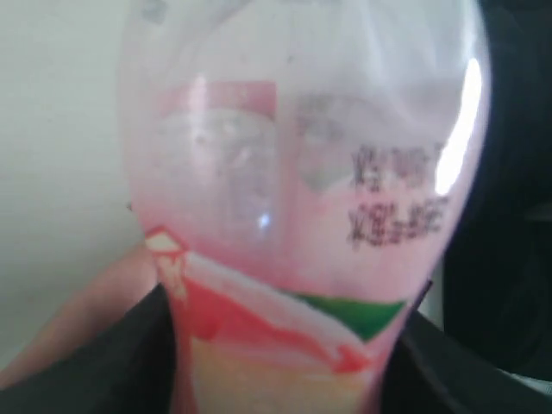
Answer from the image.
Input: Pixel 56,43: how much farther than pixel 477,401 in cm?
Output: Taking pixel 477,401 as the reference, pixel 56,43 is farther away by 14.9 cm.
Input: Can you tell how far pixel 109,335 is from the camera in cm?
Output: The distance between the lens and pixel 109,335 is 8.2 cm.
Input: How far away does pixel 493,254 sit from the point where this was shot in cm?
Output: The camera sees pixel 493,254 at a depth of 50.1 cm.
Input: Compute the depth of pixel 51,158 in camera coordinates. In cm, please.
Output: Looking through the camera, pixel 51,158 is about 21.0 cm away.
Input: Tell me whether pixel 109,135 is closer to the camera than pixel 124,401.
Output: No
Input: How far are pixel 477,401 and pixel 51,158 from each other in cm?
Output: Pixel 51,158 lies at a distance from pixel 477,401 of about 20.8 cm.
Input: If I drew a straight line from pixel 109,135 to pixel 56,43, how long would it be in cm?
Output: The distance from pixel 109,135 to pixel 56,43 is 5.1 cm.
